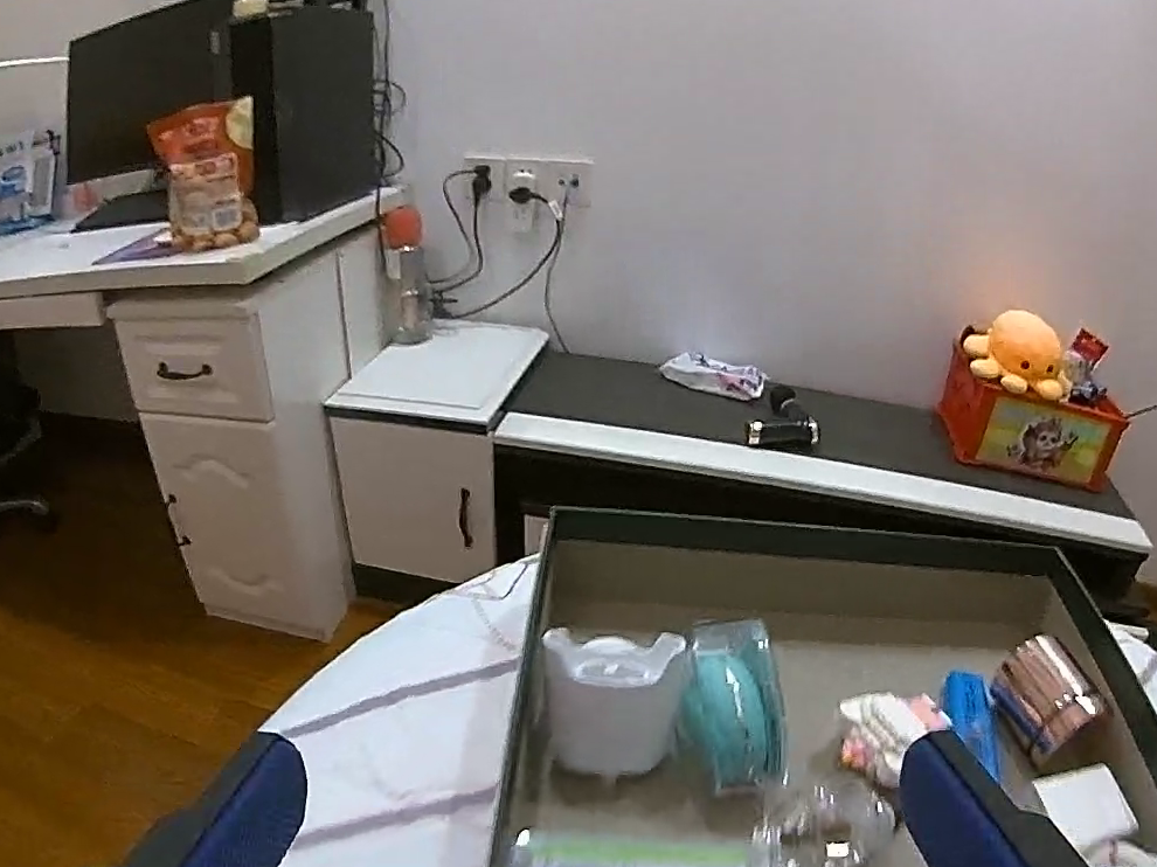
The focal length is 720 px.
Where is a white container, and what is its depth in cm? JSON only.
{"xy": [615, 702], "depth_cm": 26.1}
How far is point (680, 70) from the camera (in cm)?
107.0
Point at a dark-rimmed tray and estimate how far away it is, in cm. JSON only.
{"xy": [802, 541], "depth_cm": 34.1}
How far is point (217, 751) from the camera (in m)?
1.049
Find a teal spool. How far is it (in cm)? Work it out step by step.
Location: (732, 714)
Edge pixels: (725, 623), (736, 791)
Apparent span = √((736 - 725)² + (791 - 623)²) = 168 px
Real span ≈ 6.6 cm
Distance = focal length · real span / apparent span = 720 · 6.6 / 168 = 28.3 cm
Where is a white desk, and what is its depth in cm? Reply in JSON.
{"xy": [147, 276], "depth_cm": 87.3}
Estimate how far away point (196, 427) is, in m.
1.021
